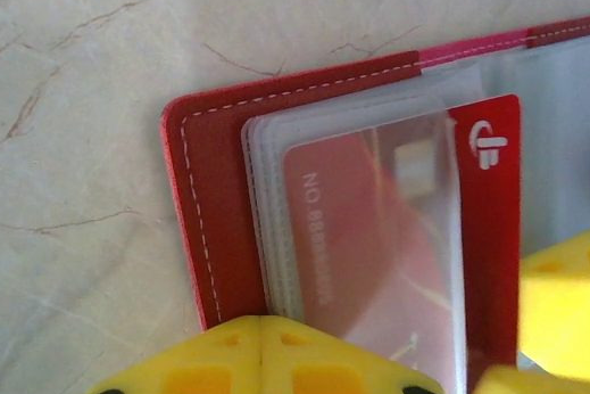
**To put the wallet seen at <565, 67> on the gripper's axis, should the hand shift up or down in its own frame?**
up

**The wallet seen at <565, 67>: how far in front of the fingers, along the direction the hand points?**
about 6.0 cm

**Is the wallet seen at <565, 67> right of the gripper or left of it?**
right

